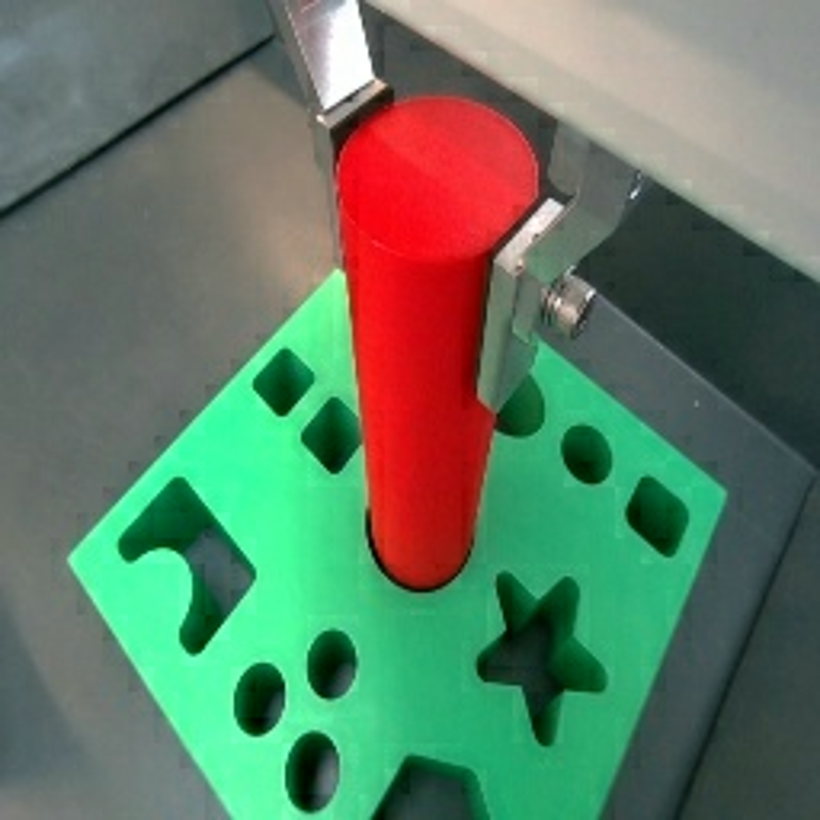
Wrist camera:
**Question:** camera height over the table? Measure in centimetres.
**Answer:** It's 27.6 centimetres up.

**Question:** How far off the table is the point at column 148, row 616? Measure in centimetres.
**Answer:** Its height is 5.0 centimetres.

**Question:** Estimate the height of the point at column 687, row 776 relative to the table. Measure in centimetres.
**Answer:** It's 0.0 centimetres up.

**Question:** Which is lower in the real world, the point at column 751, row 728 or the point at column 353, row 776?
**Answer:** The point at column 751, row 728 is lower.

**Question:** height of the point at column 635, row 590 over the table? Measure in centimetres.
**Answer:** Its height is 5.0 centimetres.

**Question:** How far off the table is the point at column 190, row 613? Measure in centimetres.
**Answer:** Its height is 4.6 centimetres.

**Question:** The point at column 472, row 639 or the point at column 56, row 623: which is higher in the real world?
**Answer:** It's the point at column 472, row 639.

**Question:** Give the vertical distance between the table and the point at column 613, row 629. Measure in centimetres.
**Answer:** It's 5.0 centimetres up.

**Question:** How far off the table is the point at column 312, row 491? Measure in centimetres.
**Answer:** Its height is 5.0 centimetres.

